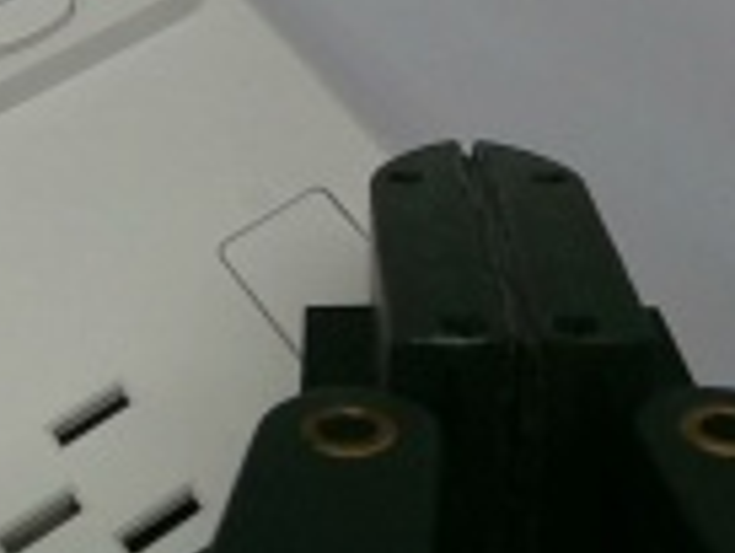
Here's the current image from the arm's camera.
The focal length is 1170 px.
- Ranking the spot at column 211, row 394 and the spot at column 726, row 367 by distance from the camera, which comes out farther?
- the spot at column 726, row 367
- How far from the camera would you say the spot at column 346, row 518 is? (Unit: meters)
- 0.064 m
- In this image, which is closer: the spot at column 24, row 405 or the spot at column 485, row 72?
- the spot at column 24, row 405
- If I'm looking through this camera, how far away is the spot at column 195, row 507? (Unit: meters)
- 0.110 m
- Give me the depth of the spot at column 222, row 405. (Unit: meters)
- 0.113 m
